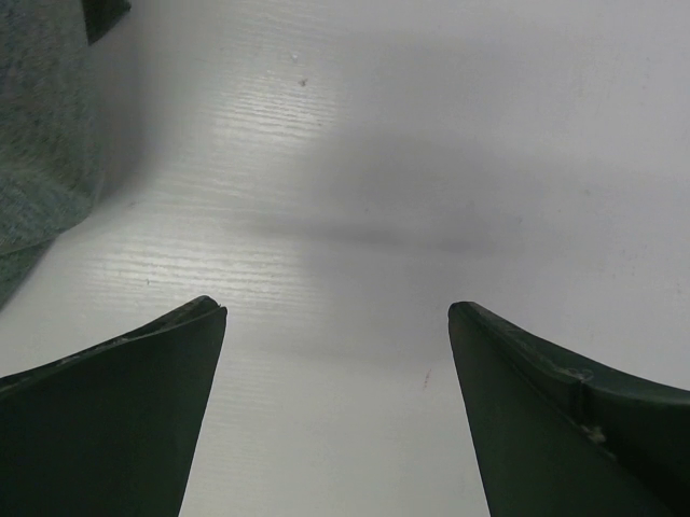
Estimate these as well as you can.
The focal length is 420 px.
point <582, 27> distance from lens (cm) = 22.6
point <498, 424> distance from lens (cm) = 10.6
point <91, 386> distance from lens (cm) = 7.4
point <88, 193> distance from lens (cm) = 21.3
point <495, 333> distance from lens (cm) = 10.9
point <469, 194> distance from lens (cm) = 24.5
